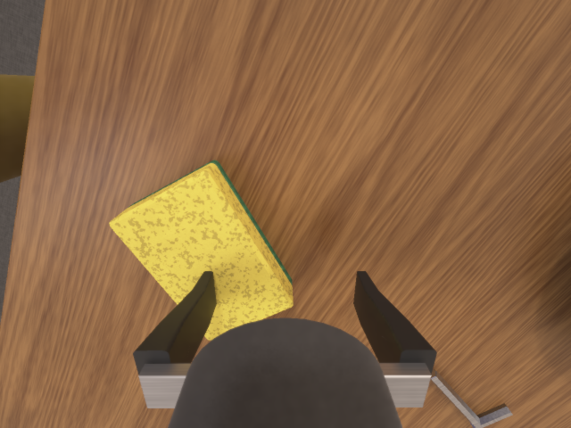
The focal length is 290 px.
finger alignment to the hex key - right 151 millimeters and down 142 millimeters
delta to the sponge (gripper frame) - left 41 millimeters, up 29 millimeters and forward 1 millimeter
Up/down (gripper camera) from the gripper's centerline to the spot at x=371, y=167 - up
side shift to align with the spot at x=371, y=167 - right 49 millimeters
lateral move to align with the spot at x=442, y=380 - right 124 millimeters
